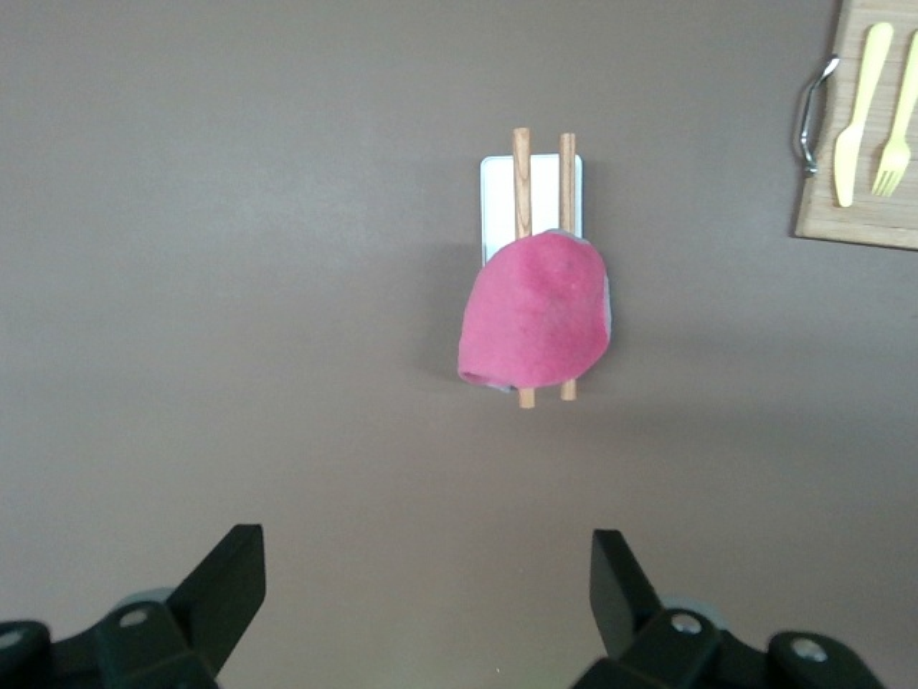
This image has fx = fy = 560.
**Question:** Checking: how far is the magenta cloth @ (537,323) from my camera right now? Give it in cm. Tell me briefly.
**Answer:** About 49.2 centimeters.

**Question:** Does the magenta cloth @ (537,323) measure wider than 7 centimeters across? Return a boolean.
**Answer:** True

